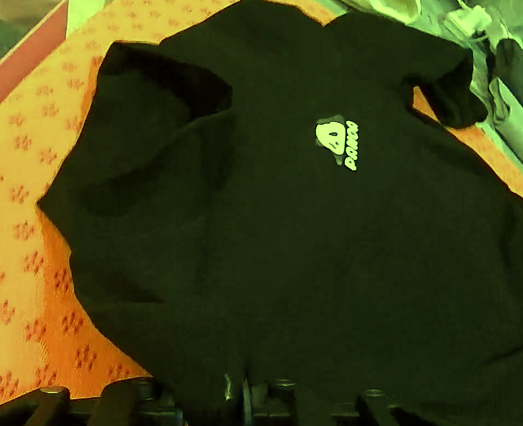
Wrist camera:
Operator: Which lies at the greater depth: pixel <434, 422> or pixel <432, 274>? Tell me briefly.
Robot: My answer is pixel <432, 274>.
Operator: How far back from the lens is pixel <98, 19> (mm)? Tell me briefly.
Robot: The depth is 281 millimeters.
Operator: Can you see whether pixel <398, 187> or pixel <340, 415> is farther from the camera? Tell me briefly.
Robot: That's pixel <398, 187>.
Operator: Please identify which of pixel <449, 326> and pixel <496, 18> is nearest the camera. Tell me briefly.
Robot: Pixel <449, 326> is nearer the lens.
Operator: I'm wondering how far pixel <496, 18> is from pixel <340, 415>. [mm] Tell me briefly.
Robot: Roughly 977 millimeters in a straight line.
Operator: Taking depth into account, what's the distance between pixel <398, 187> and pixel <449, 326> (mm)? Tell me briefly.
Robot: Estimated: 118 millimeters.
